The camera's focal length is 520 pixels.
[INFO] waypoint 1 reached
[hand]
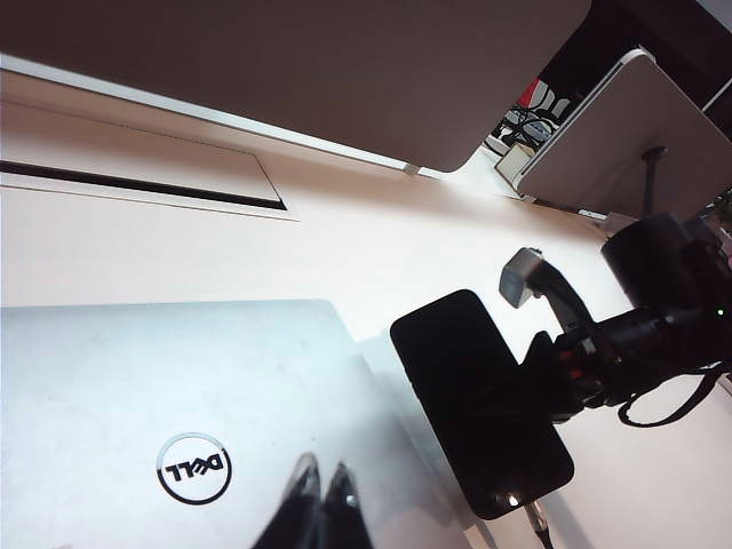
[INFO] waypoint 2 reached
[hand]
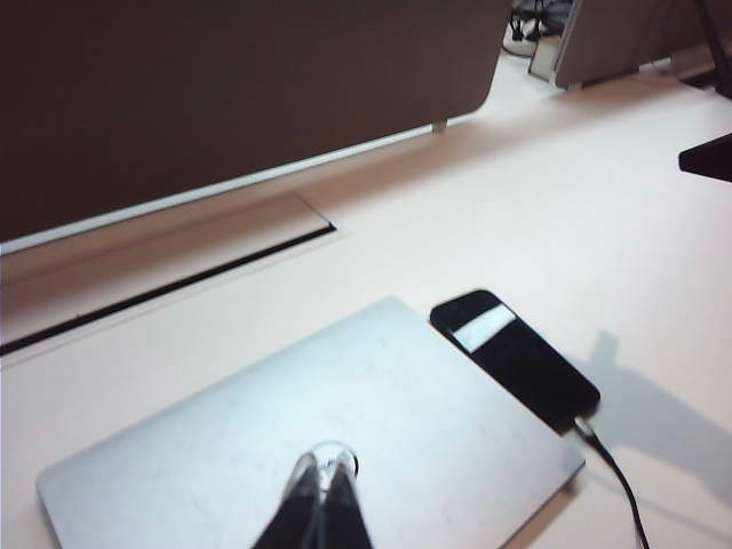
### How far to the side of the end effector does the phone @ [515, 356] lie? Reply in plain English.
Approximately 13.6 centimeters right.

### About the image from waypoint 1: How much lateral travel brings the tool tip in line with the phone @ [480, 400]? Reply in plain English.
For the phone @ [480, 400]: 8.4 centimeters right.

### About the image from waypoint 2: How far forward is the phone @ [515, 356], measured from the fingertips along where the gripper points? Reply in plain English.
About 32.4 centimeters along the axis.

